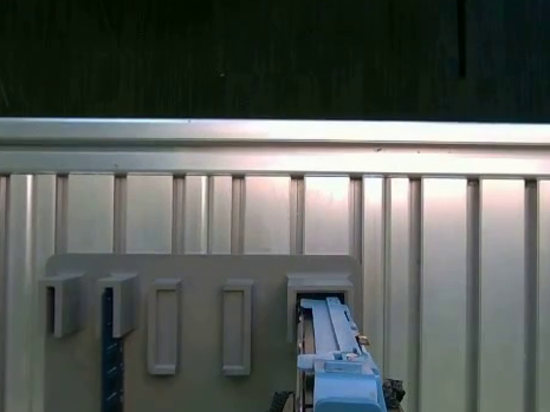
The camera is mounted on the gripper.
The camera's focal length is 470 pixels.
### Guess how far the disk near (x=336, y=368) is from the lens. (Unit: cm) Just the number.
14

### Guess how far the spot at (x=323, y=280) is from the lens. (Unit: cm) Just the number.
29

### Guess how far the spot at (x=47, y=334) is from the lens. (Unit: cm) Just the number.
31

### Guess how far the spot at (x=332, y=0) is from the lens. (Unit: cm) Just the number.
113

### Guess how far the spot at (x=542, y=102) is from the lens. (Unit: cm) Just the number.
110

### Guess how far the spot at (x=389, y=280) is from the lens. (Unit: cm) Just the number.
31

